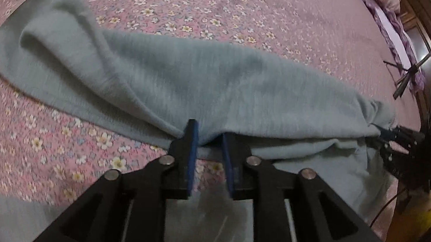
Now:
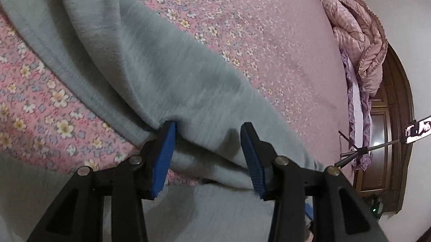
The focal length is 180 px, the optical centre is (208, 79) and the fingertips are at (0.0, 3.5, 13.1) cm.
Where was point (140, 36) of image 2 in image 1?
[149, 64]
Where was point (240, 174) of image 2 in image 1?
[299, 145]
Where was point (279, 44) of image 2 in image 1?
[286, 3]
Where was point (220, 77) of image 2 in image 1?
[240, 64]
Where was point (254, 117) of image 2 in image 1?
[291, 88]
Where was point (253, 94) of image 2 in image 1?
[280, 65]
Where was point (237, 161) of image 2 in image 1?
[289, 136]
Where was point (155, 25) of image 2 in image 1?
[157, 48]
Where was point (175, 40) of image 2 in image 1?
[182, 52]
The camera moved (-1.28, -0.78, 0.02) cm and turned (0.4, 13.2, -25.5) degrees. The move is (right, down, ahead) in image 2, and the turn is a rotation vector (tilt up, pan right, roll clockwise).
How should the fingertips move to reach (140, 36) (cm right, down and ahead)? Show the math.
Same point in image 1: (149, 64)
Lens distortion: too large to triangulate
Estimated depth: about 11.2 cm
Right of the camera: about -4.5 cm
Down from the camera: about -2.9 cm
From the fingertips = (right, down, depth) - fingertips = (-4.5, -2.9, 11.2) - (0.0, 3.5, 13.1) = (-4.5, -6.4, -1.9) cm
Is that point where the fingertips would close? no
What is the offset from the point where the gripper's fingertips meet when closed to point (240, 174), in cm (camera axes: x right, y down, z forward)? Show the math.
Same point in image 1: (299, 145)
Lens distortion: too large to triangulate
Estimated depth: about 14.1 cm
Right of the camera: about 2.9 cm
Down from the camera: about 8.3 cm
From the fingertips = (right, down, depth) - fingertips = (2.9, 8.3, 14.1) - (0.0, 3.5, 13.1) = (2.9, 4.8, 1.0) cm
Is that point where the fingertips would close? no
